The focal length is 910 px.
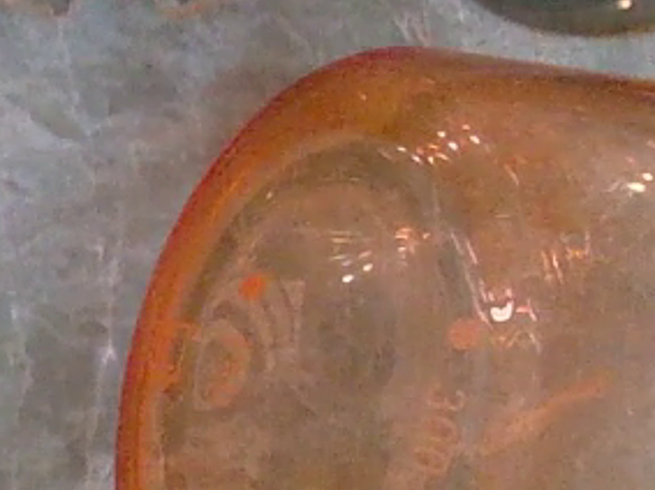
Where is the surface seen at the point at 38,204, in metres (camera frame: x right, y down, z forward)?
(-0.034, -0.005, 0.104)

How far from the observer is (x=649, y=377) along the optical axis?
24.4cm

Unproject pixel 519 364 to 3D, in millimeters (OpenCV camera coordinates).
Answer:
(39, 25, 193)

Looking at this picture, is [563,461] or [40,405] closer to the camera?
[40,405]

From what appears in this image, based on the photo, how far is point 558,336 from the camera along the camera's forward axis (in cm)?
20.6

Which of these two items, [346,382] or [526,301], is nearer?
[346,382]

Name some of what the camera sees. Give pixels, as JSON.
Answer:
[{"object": "orange see-through glass dripper", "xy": [406, 359]}]

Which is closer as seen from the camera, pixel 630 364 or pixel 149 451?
pixel 149 451

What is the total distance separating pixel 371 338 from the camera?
155 mm

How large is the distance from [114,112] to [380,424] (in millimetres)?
75

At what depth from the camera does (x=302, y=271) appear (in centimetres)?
14.0

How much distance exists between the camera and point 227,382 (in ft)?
0.425

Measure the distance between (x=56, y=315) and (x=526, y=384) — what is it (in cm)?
11.8

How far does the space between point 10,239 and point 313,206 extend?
53 mm

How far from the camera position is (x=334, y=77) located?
143mm

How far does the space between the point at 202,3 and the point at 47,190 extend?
0.114ft

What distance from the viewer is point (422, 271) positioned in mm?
164

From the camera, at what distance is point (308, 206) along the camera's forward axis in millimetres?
140
